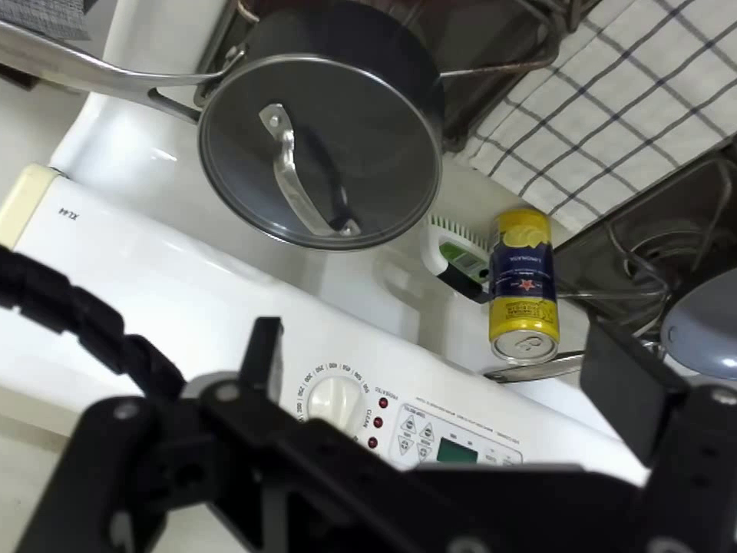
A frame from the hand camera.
<question>Would you say point (x=370, y=422) sits under 40 in away from the camera? (yes/no)</question>
<answer>yes</answer>
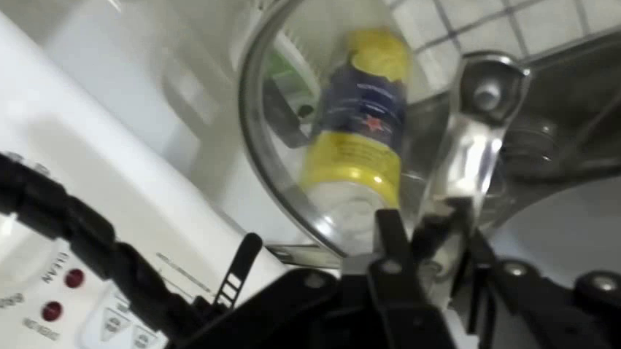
<question>Would you say the handle seen at (x=469, y=159) sits under 10 in away from the camera? (yes/no)</question>
<answer>yes</answer>
